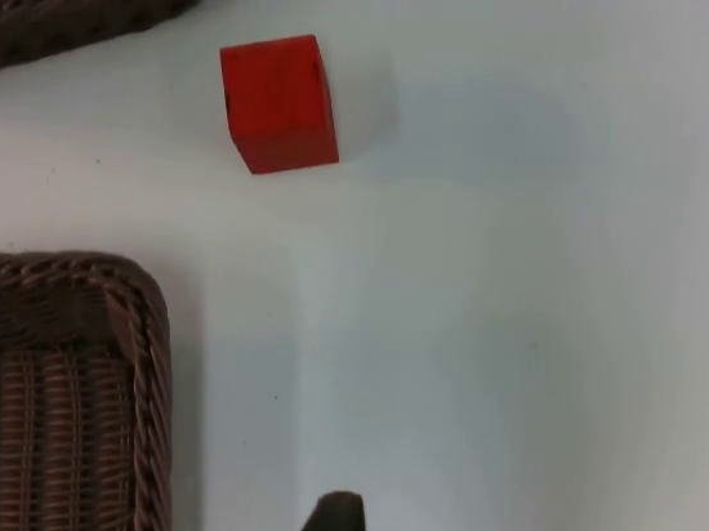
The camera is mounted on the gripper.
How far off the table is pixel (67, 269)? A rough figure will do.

It's 6 cm up.

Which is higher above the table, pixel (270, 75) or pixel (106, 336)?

It's pixel (270, 75).

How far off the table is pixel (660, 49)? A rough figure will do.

Its height is 0 cm.

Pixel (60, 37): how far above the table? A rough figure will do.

Its height is 3 cm.

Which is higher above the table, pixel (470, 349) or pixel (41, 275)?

It's pixel (41, 275).

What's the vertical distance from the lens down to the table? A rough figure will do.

The camera is at 41 cm.

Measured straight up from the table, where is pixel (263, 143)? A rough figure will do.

It's 4 cm up.

